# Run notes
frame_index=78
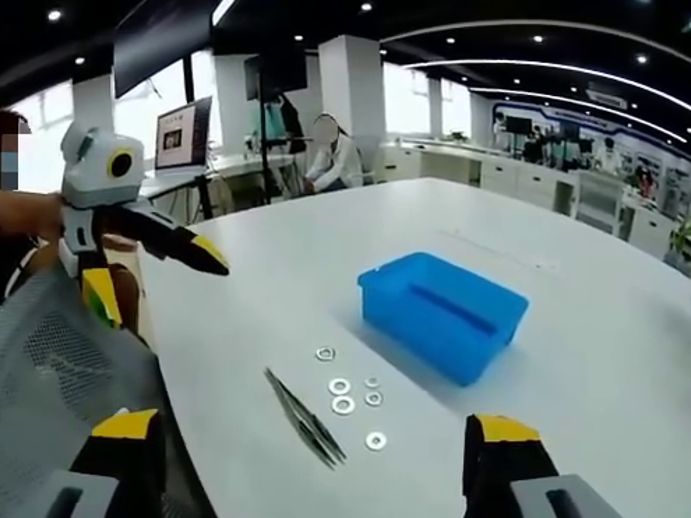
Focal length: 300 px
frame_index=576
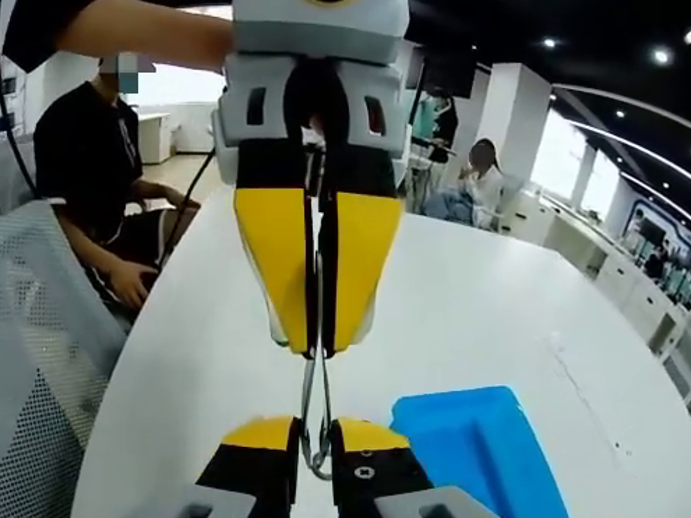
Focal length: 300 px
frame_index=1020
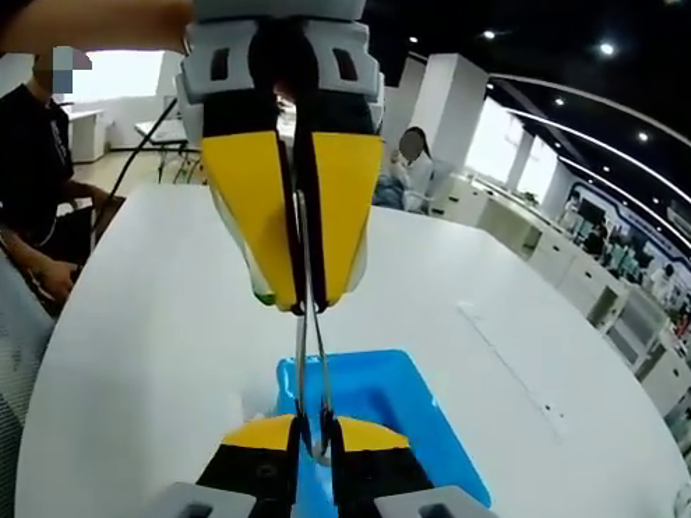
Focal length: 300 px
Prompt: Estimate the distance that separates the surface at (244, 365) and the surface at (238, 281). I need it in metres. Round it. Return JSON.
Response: {"result_m": 0.14}

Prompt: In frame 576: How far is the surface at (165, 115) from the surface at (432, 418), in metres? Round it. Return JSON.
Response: {"result_m": 4.30}

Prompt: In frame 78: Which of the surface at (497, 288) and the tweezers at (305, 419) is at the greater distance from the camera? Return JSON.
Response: {"result": "surface at (497, 288)"}

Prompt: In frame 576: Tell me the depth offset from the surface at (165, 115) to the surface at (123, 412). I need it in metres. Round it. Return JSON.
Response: {"result_m": -2.91}

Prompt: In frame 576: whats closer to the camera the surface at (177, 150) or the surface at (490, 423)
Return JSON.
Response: {"result": "surface at (490, 423)"}

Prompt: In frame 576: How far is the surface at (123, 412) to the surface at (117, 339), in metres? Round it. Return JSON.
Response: {"result_m": 0.09}

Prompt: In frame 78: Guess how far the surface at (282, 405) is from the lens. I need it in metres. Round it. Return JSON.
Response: {"result_m": 0.23}

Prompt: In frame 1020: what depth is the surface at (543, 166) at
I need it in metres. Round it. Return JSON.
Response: {"result_m": 4.76}

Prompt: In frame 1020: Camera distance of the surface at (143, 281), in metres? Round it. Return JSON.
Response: {"result_m": 0.30}

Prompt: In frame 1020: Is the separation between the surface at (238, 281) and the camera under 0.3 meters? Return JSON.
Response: {"result": false}

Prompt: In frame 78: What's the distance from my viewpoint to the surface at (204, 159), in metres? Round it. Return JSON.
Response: {"result_m": 0.76}

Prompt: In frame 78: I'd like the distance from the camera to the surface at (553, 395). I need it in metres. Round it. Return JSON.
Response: {"result_m": 0.22}

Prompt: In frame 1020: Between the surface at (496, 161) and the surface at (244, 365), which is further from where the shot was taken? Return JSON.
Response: {"result": "surface at (496, 161)"}

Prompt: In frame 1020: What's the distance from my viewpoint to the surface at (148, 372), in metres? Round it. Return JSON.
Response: {"result_m": 0.20}

